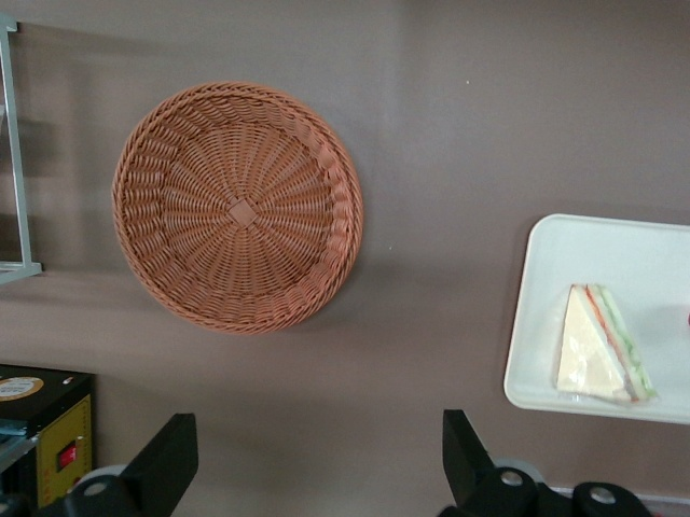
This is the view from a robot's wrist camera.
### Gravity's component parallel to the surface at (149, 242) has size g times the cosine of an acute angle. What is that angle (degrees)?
Around 30 deg

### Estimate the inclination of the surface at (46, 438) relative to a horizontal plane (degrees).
Around 87 deg

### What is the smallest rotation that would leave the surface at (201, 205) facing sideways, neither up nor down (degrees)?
Around 89 deg

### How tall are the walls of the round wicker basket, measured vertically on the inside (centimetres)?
Around 4.5 cm

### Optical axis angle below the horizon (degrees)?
Around 80 deg

